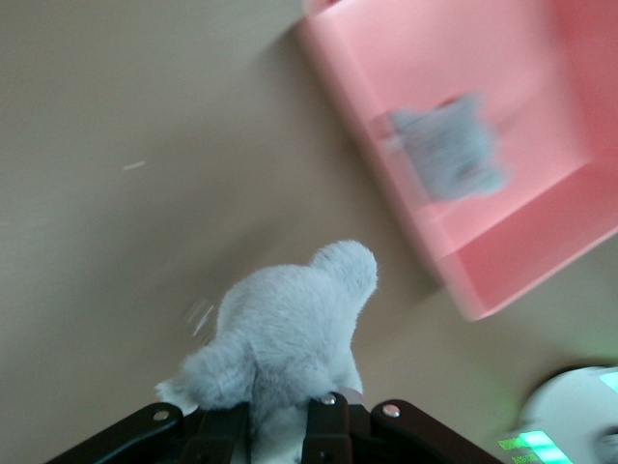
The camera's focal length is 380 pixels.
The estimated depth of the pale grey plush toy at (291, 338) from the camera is 13 centimetres.
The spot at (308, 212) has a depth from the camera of 38 centimetres.
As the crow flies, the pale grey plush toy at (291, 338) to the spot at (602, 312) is 59 centimetres.
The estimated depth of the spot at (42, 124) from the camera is 31 centimetres.
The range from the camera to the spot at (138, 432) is 10 centimetres.
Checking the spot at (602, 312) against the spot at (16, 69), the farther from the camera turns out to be the spot at (602, 312).
